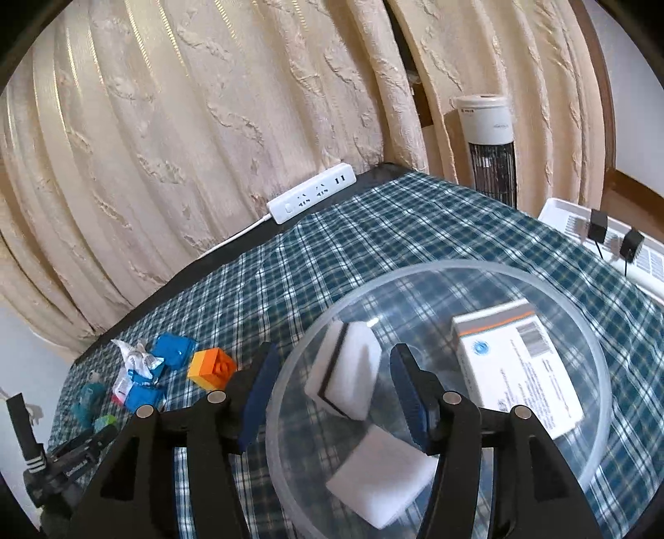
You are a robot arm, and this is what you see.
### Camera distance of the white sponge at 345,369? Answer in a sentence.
The depth of the white sponge at 345,369 is 14.8 cm.

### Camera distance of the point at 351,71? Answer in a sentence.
The depth of the point at 351,71 is 37.1 cm.

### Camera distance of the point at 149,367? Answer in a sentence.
The depth of the point at 149,367 is 25.5 cm.

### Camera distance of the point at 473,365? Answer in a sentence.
The depth of the point at 473,365 is 12.8 cm.

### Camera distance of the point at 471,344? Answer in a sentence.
The depth of the point at 471,344 is 13.8 cm.

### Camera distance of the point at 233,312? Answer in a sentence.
The depth of the point at 233,312 is 31.9 cm.

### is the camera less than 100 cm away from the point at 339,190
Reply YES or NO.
YES

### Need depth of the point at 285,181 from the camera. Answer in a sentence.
Looking through the camera, the point at 285,181 is about 47.6 cm away.

